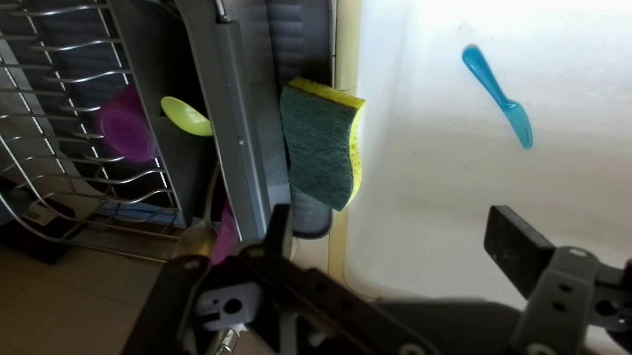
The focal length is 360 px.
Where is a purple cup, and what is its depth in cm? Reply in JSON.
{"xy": [126, 125], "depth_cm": 28.6}
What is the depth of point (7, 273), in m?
0.64
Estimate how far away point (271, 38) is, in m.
0.31
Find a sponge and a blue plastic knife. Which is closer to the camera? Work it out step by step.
Sponge: pixel (321, 143), depth ≈ 31.9 cm
Blue plastic knife: pixel (501, 99), depth ≈ 49.1 cm
Compare the depths: 31.9 < 49.1
Answer: sponge
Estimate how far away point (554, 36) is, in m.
0.43
